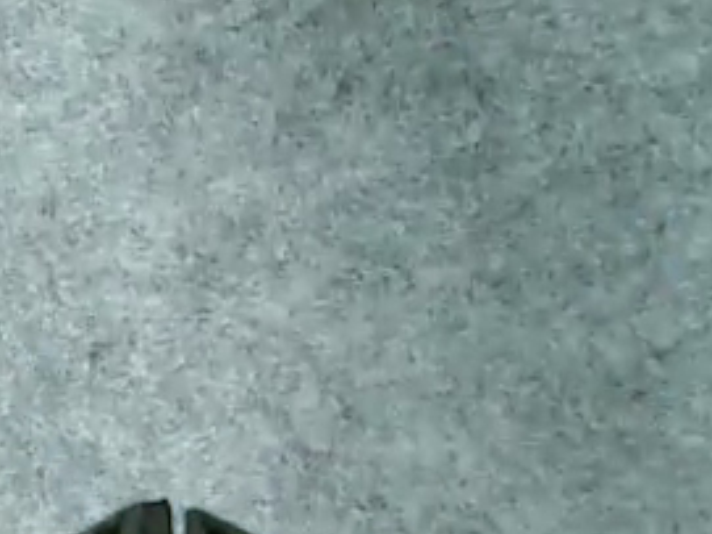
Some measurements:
(1) How far from the camera would you say the surface at x=692, y=40 is?
Solution: Approx. 26.2 centimeters.
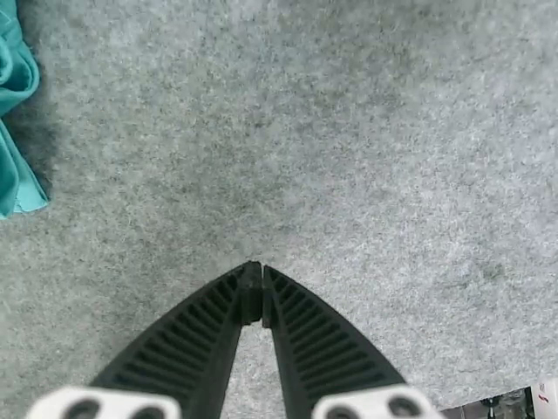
(2) How far from the camera would you say the surface at x=82, y=42 is?
Solution: Approx. 19.8 centimeters.
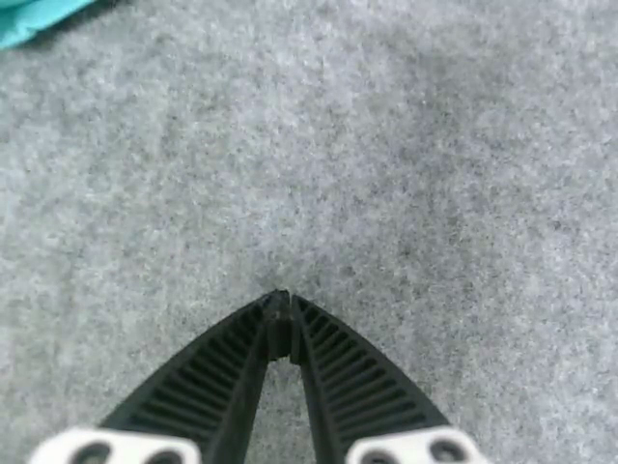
(3) How far from the camera would you say the surface at x=327, y=147 is?
Solution: Approx. 14.0 centimeters.
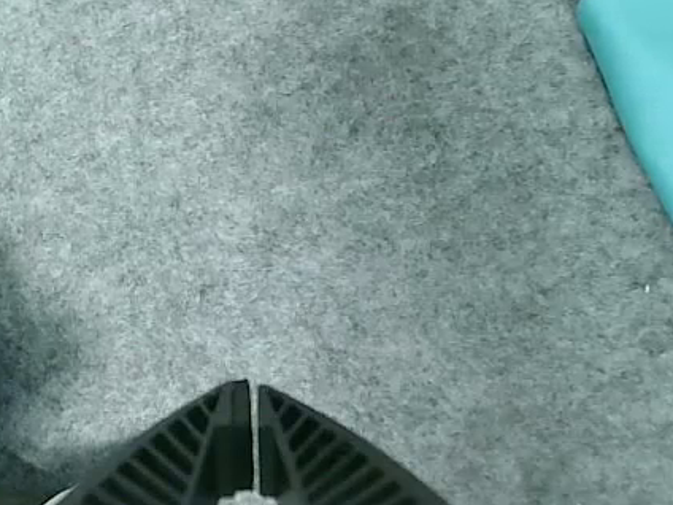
(4) How far from the camera would you say the surface at x=62, y=475 is?
Solution: Approx. 26.3 centimeters.
